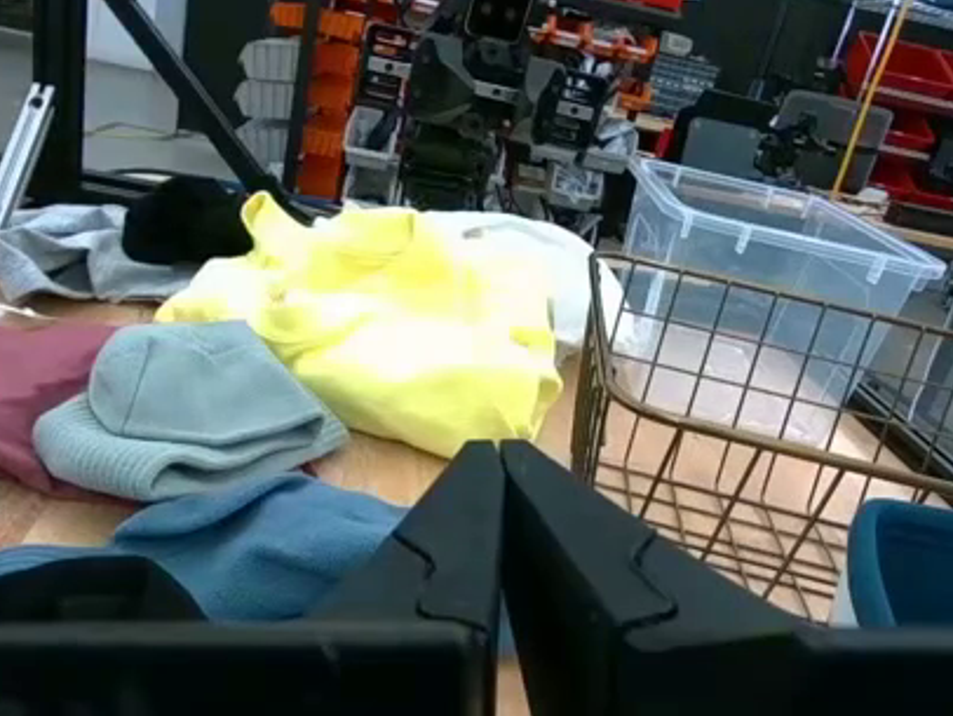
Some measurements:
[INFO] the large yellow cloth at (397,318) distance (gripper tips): 353 millimeters
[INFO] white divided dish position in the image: No white divided dish in this image
